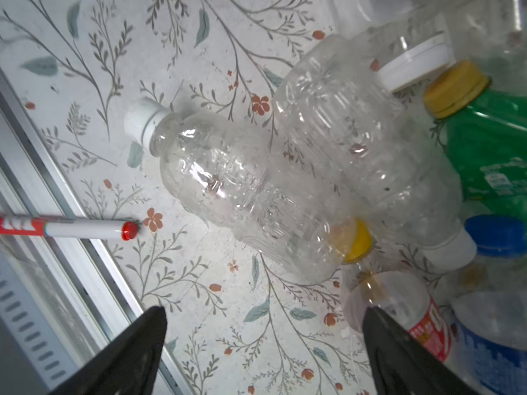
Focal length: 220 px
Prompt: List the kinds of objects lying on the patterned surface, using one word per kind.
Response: Bottles, marker

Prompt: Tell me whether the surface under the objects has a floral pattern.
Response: Yes, it does.

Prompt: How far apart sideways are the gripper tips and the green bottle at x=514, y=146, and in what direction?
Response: Maybe 0.149 m to the right.

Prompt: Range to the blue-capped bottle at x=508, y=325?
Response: I'd say 0.144 m.

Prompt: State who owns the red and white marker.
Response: The photo can't show who owns the marker.

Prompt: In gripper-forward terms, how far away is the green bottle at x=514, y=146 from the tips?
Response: The green bottle at x=514, y=146: 0.065 m.

